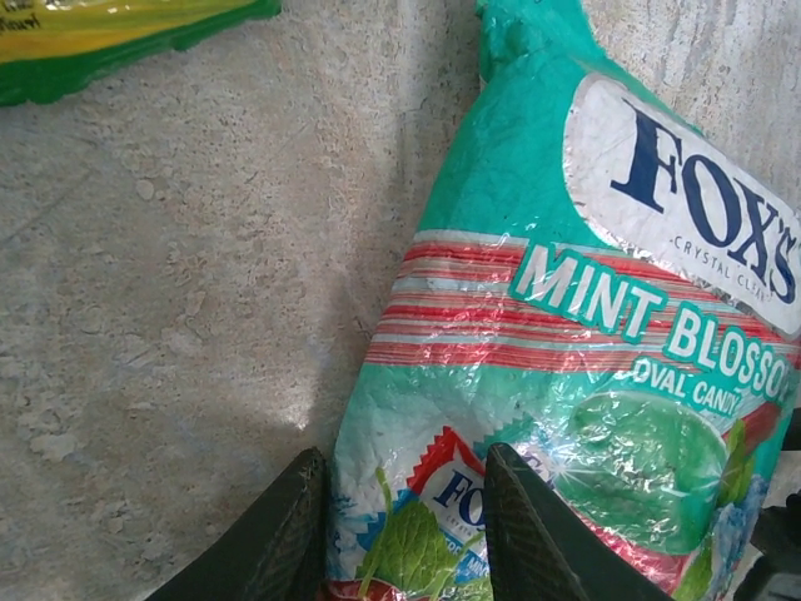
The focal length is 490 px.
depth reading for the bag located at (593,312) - 91 millimeters
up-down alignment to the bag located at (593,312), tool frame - Up by 30 millimeters
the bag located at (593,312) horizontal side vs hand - Right
